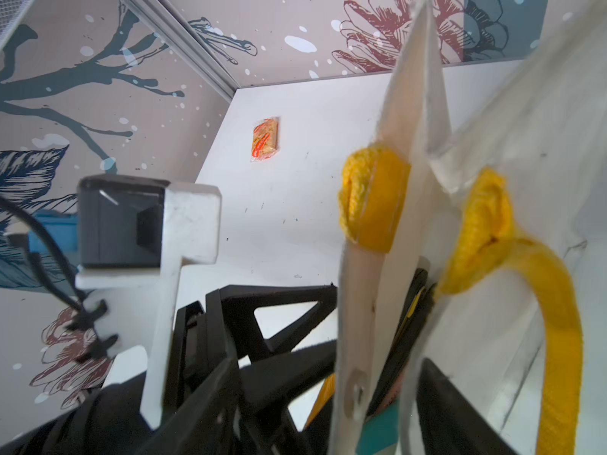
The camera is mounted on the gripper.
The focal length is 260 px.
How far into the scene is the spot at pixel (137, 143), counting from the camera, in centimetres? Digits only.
59.1
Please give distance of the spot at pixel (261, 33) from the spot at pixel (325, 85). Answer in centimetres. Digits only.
16.7
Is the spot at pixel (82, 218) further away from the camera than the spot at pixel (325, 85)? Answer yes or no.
No.
